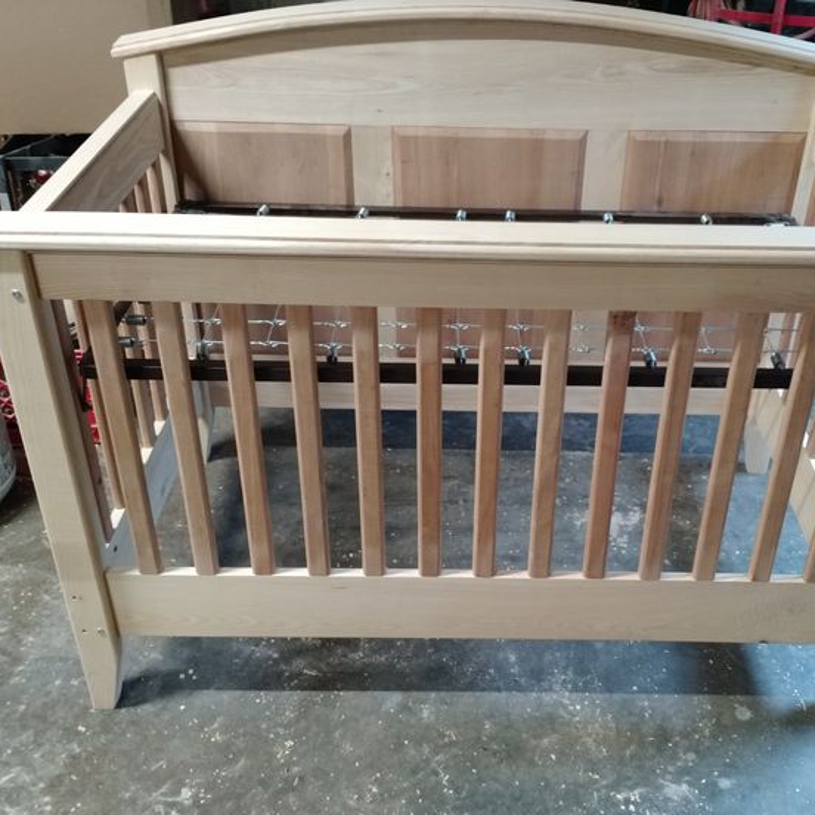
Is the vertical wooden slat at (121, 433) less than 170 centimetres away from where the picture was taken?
nope
